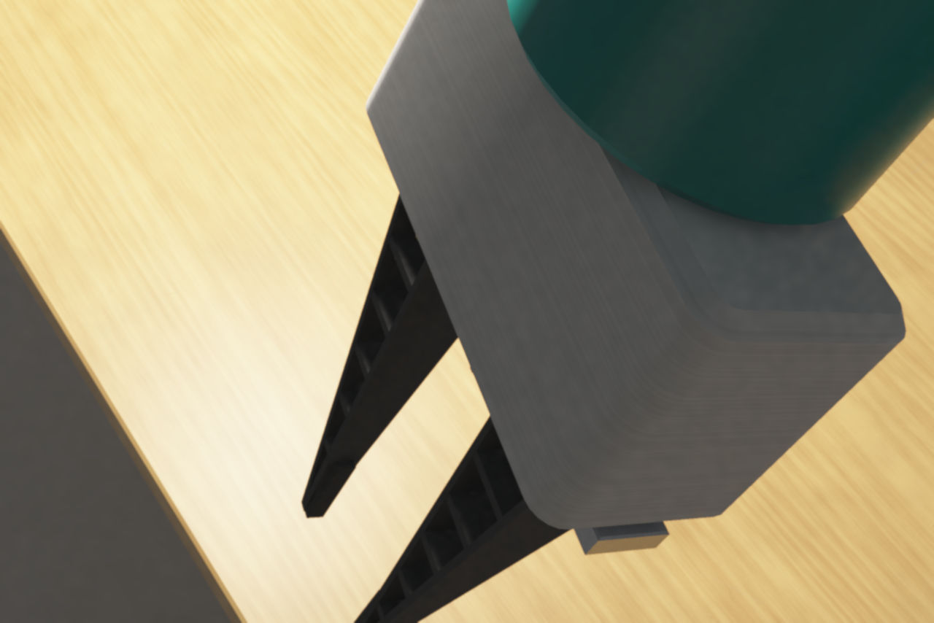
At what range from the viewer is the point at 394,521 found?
67.3 centimetres

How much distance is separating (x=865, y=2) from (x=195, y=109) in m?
0.685

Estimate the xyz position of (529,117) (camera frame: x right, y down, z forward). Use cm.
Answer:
(1.1, -3.4, 22.8)

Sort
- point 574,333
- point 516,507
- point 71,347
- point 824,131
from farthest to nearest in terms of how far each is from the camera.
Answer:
point 71,347, point 516,507, point 574,333, point 824,131

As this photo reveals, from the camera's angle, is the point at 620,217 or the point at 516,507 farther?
the point at 516,507

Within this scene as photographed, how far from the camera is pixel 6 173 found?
771 mm

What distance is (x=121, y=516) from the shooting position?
1502 mm

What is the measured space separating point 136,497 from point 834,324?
140.3 cm

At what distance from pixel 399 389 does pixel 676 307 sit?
0.133 m

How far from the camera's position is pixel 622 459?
0.212 metres

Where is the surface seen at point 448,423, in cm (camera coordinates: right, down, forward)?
(-1.0, 6.1, 71.0)

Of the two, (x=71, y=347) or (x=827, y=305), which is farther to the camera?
(x=71, y=347)

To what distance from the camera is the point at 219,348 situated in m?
0.720

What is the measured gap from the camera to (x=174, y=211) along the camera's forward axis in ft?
2.526

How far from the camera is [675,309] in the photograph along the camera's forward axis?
0.195 m

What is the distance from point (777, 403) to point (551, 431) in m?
0.038

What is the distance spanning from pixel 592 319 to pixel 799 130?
1.76 inches

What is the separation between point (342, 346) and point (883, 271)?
1.119 feet

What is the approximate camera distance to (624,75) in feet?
0.637

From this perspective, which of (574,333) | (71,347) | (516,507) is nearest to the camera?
(574,333)

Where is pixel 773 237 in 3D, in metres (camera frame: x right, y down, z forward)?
(0.049, -0.012, 0.210)

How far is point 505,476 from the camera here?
264 mm
